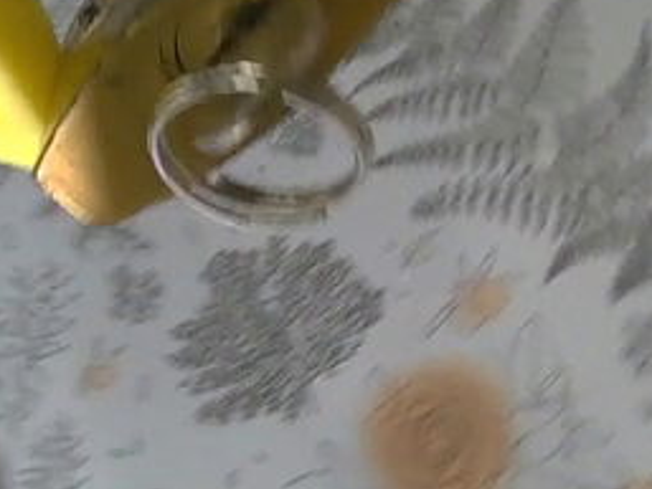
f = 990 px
What is the depth value of pixel (577, 59)? 31.2 cm
Say which is nearer to the lens: pixel (29, 100) or pixel (331, 277). pixel (29, 100)
Estimate the distance between the camera and pixel (34, 348). 30.3 cm
If I'm looking through this camera, how far away is pixel (559, 21)? 32.1 cm
At what distance from the camera does pixel (87, 84) appear? 9.3 cm
Pixel (13, 285) — depth? 31.6 cm
How much is the distance from pixel (331, 277) to pixel (34, 348)? 9.3 cm
